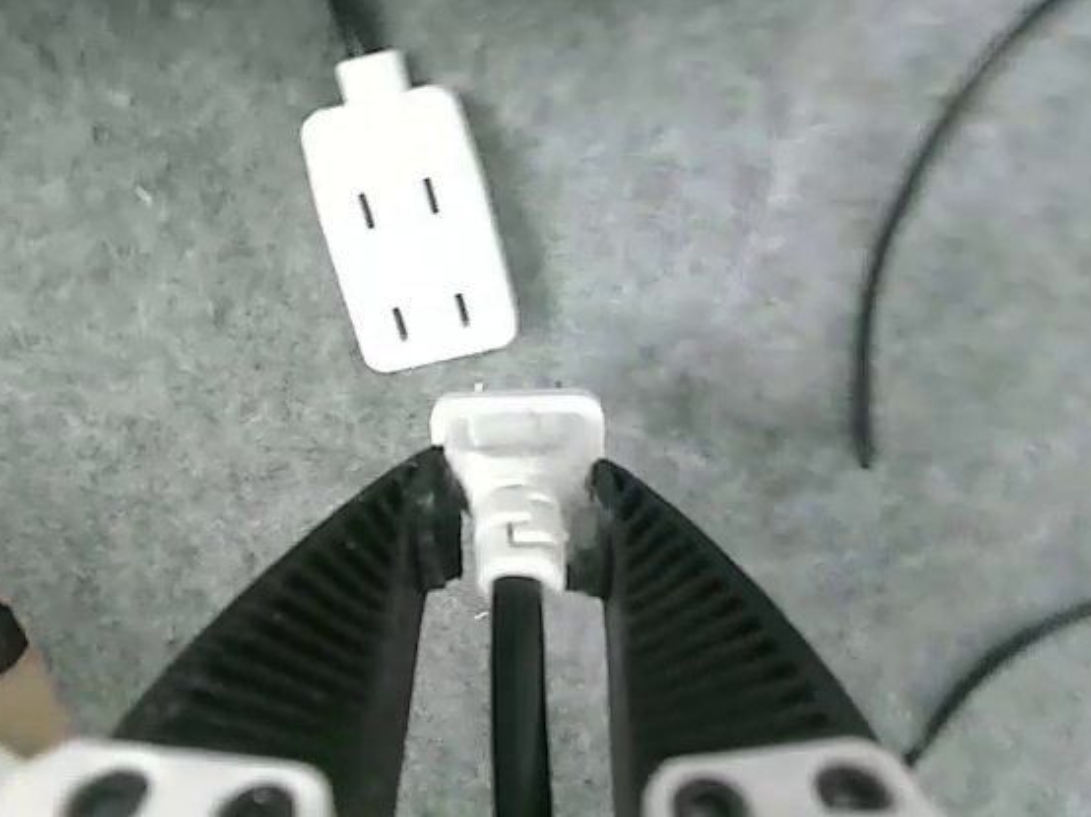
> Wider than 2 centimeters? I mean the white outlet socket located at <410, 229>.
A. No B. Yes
B
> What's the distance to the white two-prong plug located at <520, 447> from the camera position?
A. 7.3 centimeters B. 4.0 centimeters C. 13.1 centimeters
C
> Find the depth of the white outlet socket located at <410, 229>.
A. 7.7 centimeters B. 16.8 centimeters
B
